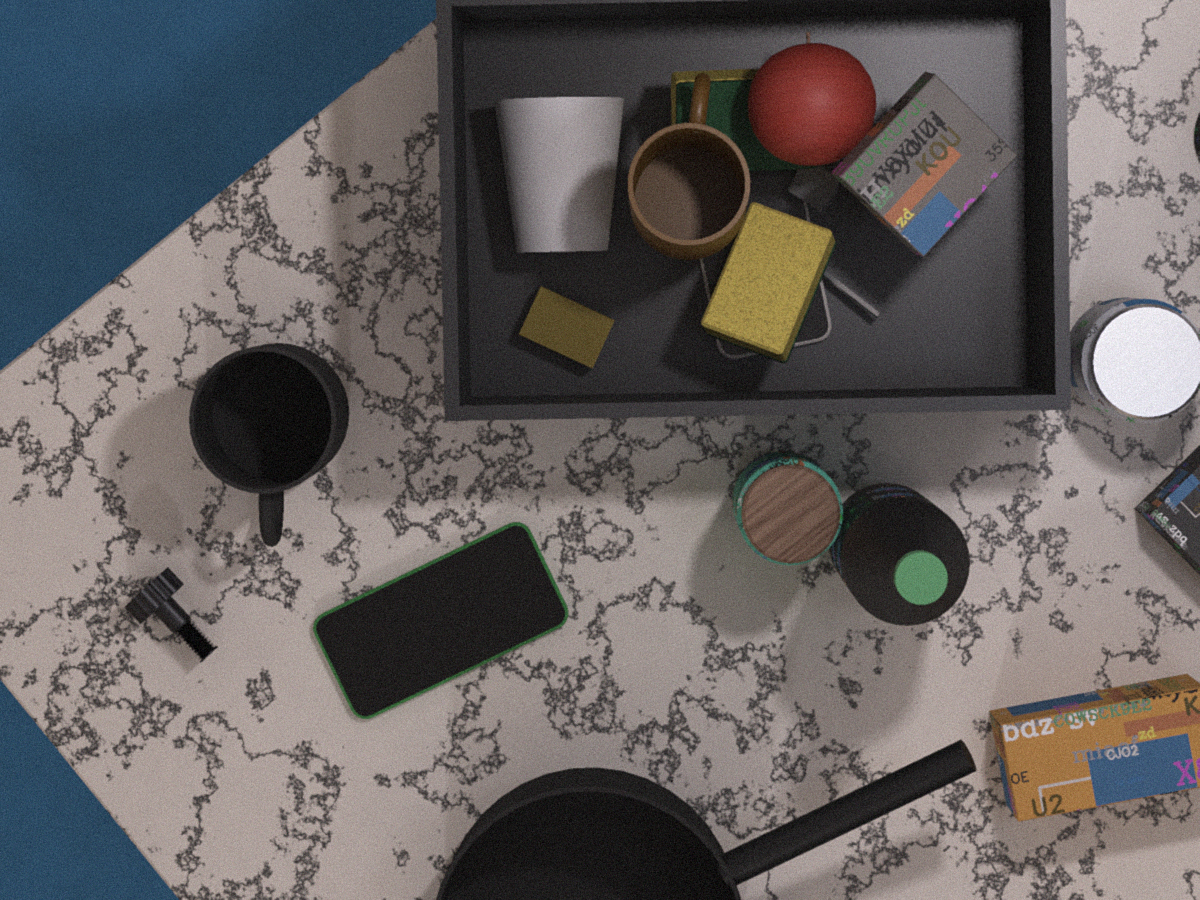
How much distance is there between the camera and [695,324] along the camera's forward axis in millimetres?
2492

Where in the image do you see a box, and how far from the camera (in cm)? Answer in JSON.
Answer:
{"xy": [924, 164], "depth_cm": 233.5}

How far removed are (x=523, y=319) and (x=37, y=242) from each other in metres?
0.814

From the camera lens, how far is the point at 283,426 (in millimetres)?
2496

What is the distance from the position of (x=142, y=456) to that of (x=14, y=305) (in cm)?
72.2

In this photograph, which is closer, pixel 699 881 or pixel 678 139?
pixel 678 139

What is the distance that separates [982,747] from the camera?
8.224ft

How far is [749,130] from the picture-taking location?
2406 millimetres

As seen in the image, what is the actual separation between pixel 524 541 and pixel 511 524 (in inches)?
0.55

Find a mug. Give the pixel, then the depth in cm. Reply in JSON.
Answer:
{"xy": [689, 185], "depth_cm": 240.0}

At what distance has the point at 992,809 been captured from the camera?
250.9 centimetres

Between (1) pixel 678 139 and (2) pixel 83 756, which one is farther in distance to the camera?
(2) pixel 83 756

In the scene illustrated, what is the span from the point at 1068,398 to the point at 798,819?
0.314 m

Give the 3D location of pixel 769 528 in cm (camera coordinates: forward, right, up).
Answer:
(236.7, 10.5, -4.8)

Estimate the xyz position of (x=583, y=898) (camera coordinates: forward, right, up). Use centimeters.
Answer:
(250.9, -1.1, -29.3)

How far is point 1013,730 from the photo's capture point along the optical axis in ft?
7.966

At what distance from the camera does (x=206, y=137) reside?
10.434ft

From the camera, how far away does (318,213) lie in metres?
2.494
